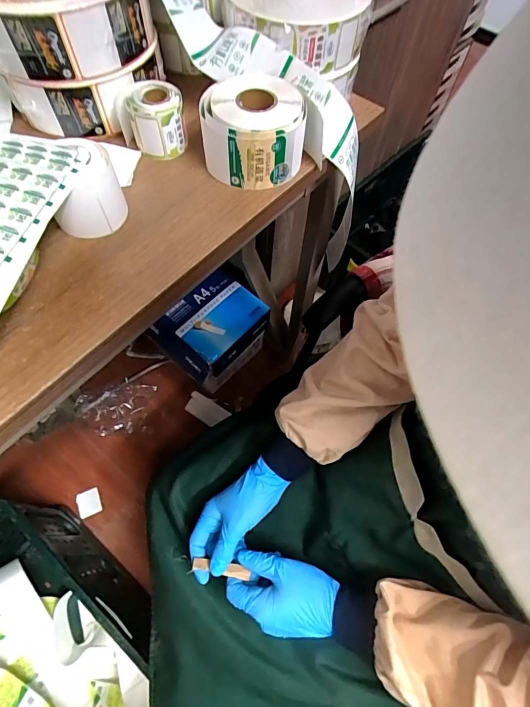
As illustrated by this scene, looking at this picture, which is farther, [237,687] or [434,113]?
[434,113]

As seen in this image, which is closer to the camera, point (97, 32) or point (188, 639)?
point (97, 32)

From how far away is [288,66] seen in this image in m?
0.423

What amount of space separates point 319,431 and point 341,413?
33mm

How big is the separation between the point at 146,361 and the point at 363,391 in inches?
32.53

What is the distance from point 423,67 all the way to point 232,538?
115.2cm

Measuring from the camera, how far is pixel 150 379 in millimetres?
1066

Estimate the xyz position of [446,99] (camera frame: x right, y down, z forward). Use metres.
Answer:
(0.655, -0.917, 1.378)

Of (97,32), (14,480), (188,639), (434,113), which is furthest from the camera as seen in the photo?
(434,113)

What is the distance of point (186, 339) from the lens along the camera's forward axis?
885 mm

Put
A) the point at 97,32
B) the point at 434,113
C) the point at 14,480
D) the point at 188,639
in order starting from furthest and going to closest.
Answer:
1. the point at 434,113
2. the point at 14,480
3. the point at 188,639
4. the point at 97,32

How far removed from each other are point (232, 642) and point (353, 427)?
0.280 meters

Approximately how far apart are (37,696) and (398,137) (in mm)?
1585

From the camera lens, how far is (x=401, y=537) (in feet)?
1.267

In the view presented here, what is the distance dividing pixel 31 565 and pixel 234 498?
2.258 ft

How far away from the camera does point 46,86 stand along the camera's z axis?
40.6 cm

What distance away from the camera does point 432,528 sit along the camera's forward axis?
0.357 meters

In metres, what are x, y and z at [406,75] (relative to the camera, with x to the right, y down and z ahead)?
(0.339, -0.663, 0.911)

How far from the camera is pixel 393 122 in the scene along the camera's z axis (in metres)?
1.031

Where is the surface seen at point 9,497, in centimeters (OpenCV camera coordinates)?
(-61.3, 34.5, 91.5)

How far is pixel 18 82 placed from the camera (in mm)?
409

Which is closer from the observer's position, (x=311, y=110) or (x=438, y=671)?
(x=438, y=671)

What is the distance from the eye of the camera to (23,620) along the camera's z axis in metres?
0.781
